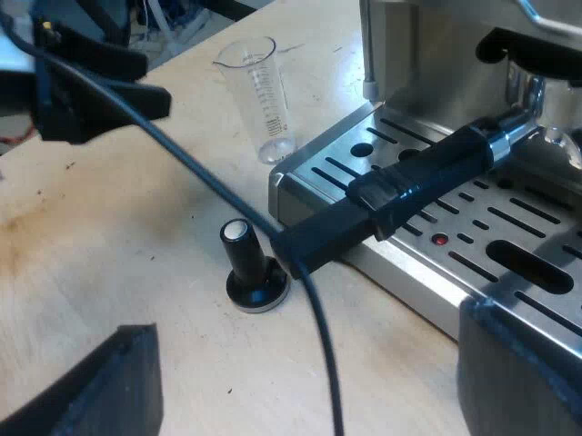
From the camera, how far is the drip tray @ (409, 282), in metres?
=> 0.370 m
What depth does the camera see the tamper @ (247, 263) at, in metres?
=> 0.410 m
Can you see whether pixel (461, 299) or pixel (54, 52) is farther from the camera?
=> Pixel (54, 52)
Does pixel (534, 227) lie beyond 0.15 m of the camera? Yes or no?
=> Yes
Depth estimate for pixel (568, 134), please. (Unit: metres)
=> 0.293 m
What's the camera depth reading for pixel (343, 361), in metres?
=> 0.388 m
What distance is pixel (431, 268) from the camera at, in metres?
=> 0.362 m
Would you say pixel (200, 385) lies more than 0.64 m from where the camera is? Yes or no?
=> No
